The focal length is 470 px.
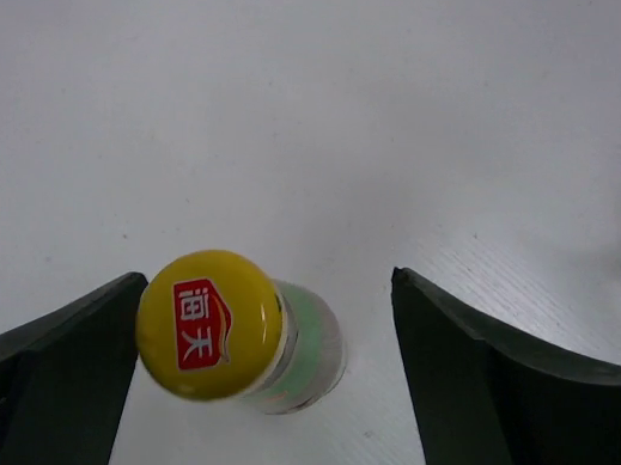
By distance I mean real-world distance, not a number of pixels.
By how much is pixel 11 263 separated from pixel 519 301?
333mm

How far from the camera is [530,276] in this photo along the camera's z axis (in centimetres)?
28.4

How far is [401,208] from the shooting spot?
0.996ft

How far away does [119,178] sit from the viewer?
1.080 ft

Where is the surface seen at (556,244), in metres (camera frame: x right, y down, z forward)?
(0.147, 0.007, 0.288)

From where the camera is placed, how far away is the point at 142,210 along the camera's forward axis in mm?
320

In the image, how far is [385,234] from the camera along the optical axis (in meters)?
0.30

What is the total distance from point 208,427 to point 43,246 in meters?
0.17

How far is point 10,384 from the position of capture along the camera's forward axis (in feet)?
0.25

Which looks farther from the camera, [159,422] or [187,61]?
[187,61]

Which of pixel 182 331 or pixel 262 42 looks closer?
pixel 182 331

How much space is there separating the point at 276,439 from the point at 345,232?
12.9 cm

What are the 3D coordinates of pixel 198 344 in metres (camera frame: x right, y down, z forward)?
(-0.024, 0.023, 0.098)

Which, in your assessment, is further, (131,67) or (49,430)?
(131,67)

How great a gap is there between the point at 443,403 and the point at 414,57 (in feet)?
0.92

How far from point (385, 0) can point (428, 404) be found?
0.32 meters

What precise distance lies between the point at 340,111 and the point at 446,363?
25.0 cm

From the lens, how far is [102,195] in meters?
0.33

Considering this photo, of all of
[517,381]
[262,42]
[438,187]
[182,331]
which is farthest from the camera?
[262,42]

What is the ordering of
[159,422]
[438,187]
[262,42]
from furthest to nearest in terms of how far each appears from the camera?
[262,42] > [438,187] > [159,422]

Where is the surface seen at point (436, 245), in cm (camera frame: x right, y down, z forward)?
(7.7, 0.8, 29.5)

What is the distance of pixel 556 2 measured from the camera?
13.24 inches

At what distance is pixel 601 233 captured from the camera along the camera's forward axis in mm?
288
